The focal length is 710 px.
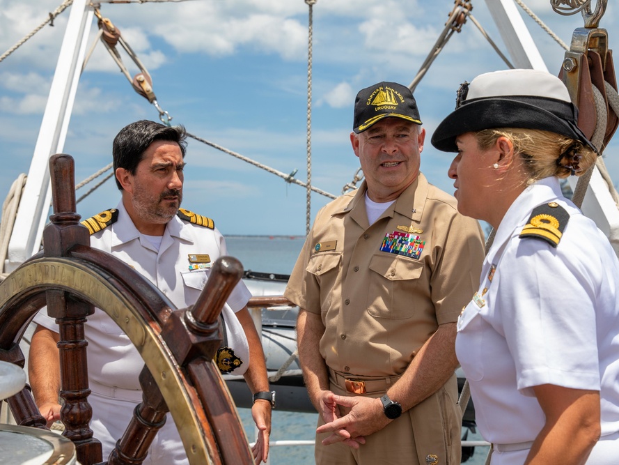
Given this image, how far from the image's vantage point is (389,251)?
7.34 feet

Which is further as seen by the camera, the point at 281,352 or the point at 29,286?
the point at 281,352

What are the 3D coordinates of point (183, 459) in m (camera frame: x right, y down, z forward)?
(-0.36, 0.64, 2.01)

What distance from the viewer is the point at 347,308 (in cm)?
225

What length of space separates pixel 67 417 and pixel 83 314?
6.4 inches

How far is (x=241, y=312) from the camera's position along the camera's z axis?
7.59 feet

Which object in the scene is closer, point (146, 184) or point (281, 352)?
point (146, 184)

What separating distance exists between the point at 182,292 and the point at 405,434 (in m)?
0.80

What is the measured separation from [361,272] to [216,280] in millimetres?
1490

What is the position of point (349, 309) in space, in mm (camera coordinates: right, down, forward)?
(127, 241, 2237)

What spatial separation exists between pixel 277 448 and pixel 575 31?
7.96 m

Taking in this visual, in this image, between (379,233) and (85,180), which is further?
(85,180)

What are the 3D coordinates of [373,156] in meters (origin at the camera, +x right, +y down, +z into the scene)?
(0.21, -0.25, 2.34)

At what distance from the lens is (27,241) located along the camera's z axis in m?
2.99

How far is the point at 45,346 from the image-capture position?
200 centimetres

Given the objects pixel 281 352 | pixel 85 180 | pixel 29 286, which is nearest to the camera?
pixel 29 286

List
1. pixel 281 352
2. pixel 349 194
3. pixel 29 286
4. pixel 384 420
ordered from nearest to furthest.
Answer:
pixel 29 286
pixel 384 420
pixel 349 194
pixel 281 352

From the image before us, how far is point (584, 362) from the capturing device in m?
1.10

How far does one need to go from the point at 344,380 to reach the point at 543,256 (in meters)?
1.22

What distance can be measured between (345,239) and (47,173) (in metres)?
1.60

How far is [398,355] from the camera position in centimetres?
214

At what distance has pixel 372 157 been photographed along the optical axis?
7.68ft

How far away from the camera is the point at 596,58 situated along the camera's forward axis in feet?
5.50
